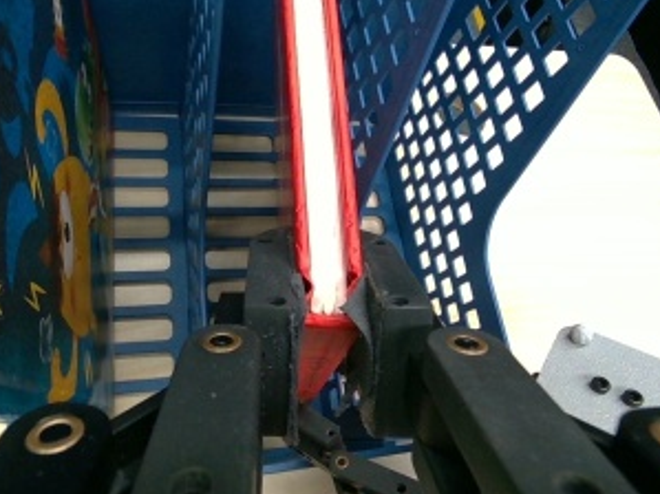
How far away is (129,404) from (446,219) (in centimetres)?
24.3

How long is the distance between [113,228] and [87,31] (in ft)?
0.404

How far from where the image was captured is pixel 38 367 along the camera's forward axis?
13.9 centimetres

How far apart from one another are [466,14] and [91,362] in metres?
0.286

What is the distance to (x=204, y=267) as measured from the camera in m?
0.235

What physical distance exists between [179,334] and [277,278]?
23.5 cm

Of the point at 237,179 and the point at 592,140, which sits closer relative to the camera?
the point at 237,179

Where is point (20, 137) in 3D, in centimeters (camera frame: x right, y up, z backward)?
(-9.3, 3.3, -13.4)

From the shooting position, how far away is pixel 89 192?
0.233m

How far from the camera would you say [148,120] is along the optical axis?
0.352m

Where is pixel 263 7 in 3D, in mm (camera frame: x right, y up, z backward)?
(-40, 144, -285)

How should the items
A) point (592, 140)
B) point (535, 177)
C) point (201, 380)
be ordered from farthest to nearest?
1. point (592, 140)
2. point (535, 177)
3. point (201, 380)

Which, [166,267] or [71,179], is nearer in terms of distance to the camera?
[71,179]

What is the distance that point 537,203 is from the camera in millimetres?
445

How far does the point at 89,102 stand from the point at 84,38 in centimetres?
3.4

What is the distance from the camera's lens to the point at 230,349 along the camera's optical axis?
7.0 centimetres

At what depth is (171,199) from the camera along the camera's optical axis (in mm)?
334

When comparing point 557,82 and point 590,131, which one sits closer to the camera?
point 557,82

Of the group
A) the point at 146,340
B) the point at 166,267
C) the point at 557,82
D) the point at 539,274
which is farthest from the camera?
the point at 539,274

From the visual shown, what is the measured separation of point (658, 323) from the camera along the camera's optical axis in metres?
0.436

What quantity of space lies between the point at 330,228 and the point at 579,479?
0.187 ft

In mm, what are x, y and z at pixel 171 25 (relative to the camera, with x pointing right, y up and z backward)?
(-97, 135, -282)

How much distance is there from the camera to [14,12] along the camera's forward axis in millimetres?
134
